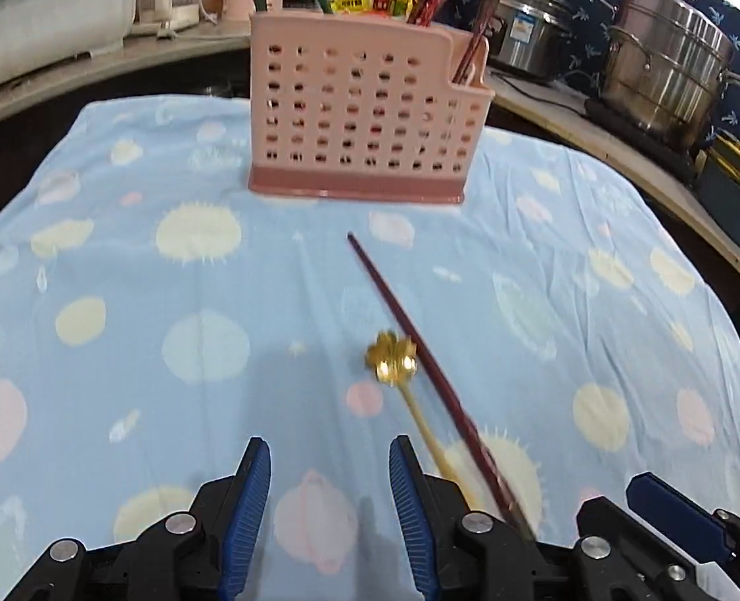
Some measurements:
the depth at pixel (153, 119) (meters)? 0.361
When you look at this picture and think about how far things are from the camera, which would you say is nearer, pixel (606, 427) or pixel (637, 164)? pixel (606, 427)
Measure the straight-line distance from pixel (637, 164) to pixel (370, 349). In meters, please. 0.667
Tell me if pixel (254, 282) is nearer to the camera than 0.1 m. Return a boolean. false
